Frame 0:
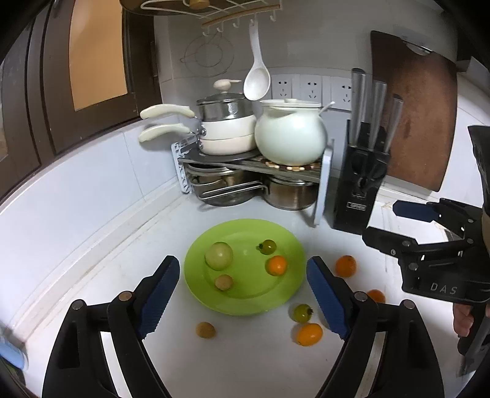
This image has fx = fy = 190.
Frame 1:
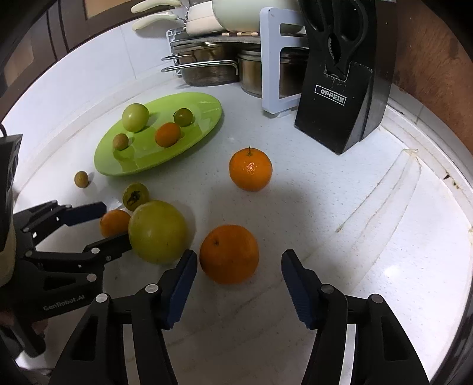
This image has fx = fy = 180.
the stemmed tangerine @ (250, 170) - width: 4 centimetres.
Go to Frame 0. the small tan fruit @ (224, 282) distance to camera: 29 centimetres.
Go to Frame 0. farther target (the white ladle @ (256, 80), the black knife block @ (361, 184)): The white ladle.
